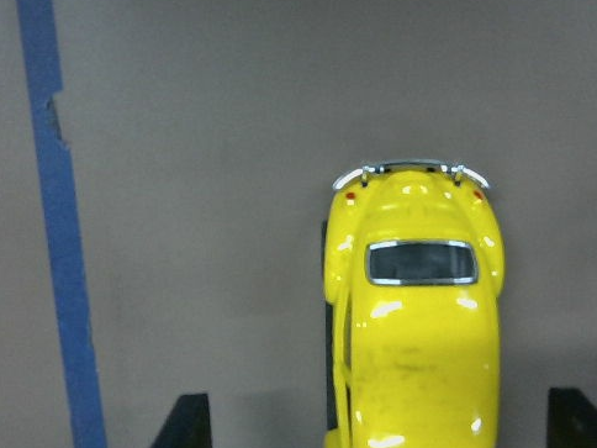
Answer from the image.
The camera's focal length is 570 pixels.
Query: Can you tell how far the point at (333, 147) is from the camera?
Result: 16.4 cm
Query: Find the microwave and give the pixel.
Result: not in view
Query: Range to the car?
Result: 13.4 cm
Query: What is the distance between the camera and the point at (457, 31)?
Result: 15.6 cm
